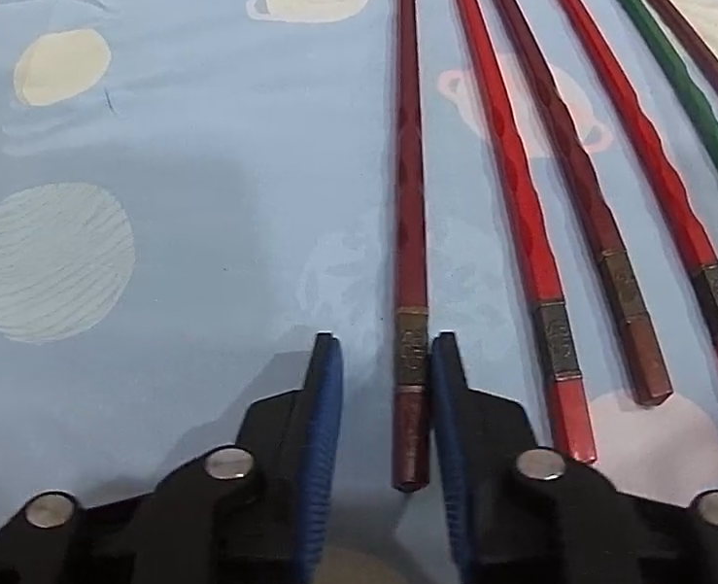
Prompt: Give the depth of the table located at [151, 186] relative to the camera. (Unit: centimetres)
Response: The table located at [151, 186] appears at a camera distance of 15.1 cm.

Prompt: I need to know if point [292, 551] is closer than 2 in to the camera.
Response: No.

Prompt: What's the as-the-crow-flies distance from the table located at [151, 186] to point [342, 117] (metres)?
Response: The distance separating the table located at [151, 186] and point [342, 117] is roughly 0.056 m.

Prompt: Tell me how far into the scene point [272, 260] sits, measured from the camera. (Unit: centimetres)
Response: Point [272, 260] sits 14.3 cm from the camera.

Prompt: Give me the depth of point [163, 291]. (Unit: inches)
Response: Point [163, 291] is at a depth of 5.5 in.

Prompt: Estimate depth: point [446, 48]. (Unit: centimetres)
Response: From the viewpoint of this photo, point [446, 48] is 17.4 cm away.

